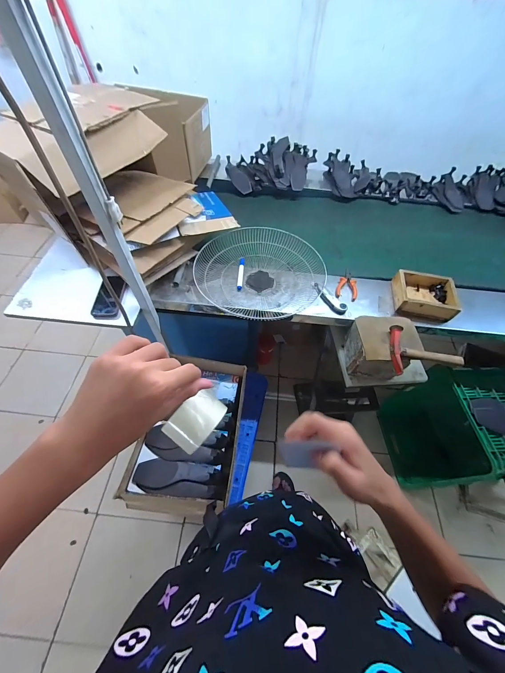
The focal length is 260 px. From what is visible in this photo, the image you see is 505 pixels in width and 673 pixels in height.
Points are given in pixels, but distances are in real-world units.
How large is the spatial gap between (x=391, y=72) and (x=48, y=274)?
89.03 inches

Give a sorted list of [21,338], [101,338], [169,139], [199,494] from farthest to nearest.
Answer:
[21,338] > [101,338] > [169,139] > [199,494]

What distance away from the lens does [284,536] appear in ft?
1.186

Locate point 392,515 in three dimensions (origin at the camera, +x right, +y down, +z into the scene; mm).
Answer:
(165, 211, 310)

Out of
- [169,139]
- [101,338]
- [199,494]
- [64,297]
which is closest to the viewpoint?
[199,494]

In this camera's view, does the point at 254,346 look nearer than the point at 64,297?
No

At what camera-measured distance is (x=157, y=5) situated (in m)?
1.453

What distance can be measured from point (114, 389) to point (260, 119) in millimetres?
2226

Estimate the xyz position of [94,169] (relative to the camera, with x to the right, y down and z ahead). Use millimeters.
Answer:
(-301, -318, 498)

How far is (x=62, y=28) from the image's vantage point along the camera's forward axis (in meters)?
1.509

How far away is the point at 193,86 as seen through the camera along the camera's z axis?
1734 mm

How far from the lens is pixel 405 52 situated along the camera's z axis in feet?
5.178

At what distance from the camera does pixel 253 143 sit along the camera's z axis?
6.292 ft

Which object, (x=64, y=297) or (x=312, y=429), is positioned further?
(x=64, y=297)

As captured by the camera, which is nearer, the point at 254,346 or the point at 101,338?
the point at 254,346

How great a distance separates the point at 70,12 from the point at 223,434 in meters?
2.407

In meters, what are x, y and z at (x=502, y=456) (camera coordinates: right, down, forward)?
(0.826, 0.397, 0.867)

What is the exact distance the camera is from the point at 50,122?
41.9 cm

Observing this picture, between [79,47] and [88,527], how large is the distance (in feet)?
8.624

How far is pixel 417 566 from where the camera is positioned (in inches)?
12.90

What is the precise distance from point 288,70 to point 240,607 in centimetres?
233.1

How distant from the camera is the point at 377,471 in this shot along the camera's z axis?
0.307 meters

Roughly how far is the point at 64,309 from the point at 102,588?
115.5 centimetres
